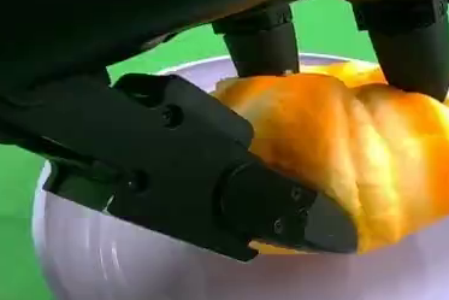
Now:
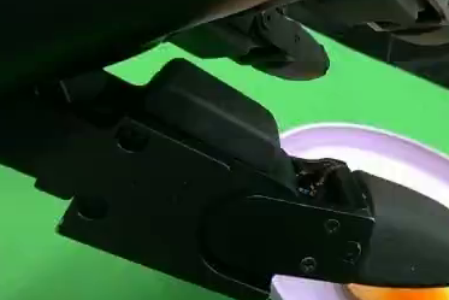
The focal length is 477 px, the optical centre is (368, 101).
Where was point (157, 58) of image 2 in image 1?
out of view
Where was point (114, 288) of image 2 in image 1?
out of view
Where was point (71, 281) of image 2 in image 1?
out of view
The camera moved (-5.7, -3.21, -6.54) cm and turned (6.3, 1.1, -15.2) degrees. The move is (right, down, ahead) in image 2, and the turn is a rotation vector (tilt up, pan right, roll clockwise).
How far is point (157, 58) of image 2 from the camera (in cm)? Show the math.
Match in image 1: out of view, so can't triangulate
Depth by eye ≈ 33.6 cm
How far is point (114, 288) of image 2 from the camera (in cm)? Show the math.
Match in image 1: out of view, so can't triangulate
Depth by eye ≈ 17.9 cm
